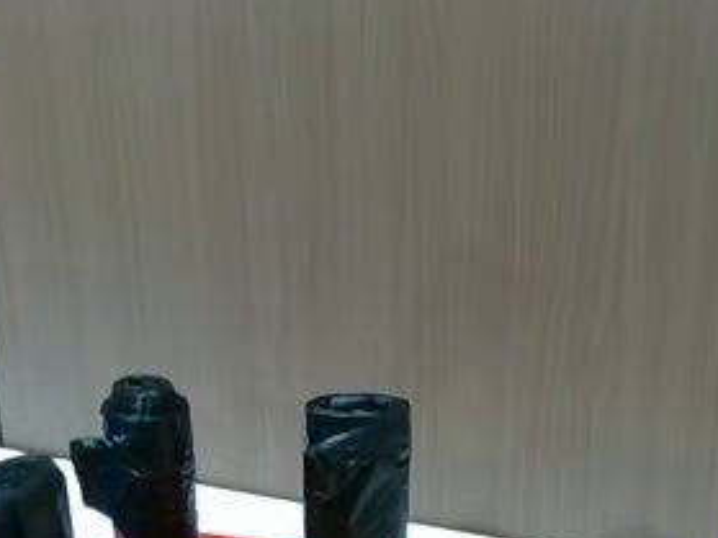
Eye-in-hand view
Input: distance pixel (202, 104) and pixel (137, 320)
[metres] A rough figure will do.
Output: 0.16 metres.
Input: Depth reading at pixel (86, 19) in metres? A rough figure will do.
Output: 0.64 metres.
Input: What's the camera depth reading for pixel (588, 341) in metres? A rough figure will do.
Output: 0.58 metres.
